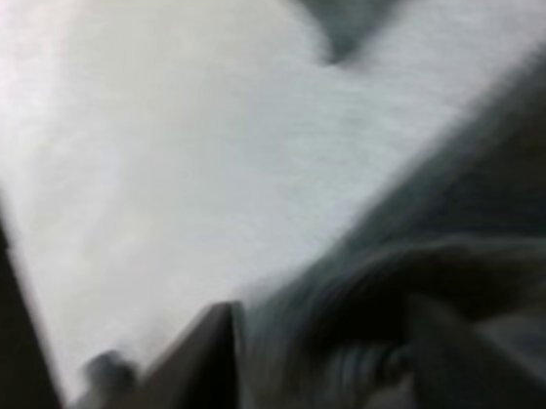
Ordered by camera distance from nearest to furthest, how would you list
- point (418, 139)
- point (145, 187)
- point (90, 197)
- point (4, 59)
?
point (418, 139), point (145, 187), point (90, 197), point (4, 59)

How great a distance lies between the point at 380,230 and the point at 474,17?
69 mm

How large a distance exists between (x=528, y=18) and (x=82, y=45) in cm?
32.1

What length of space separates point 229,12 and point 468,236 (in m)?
0.17

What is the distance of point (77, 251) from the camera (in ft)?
1.72

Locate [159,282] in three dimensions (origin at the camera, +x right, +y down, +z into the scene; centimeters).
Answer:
(-7.6, 5.3, 40.5)

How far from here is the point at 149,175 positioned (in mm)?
378

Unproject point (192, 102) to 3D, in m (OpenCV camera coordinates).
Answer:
(-0.042, -0.054, 0.315)

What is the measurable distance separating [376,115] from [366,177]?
0.081 ft

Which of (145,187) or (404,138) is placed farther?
(145,187)

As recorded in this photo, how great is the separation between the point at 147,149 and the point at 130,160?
0.03 meters

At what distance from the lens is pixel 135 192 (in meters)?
0.40

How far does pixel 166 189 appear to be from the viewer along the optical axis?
1.195 feet

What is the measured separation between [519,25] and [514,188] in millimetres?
55

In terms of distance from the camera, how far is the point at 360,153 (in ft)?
0.74

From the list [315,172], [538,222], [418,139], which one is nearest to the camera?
[538,222]

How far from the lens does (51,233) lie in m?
0.57

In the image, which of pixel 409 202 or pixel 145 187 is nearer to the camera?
pixel 409 202

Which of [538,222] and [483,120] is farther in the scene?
[483,120]

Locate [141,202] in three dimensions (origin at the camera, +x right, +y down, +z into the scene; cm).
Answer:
(-8.7, -0.1, 39.8)

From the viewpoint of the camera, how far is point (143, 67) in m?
0.35

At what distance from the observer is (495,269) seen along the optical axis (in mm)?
137

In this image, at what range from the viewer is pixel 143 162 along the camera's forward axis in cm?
38.1
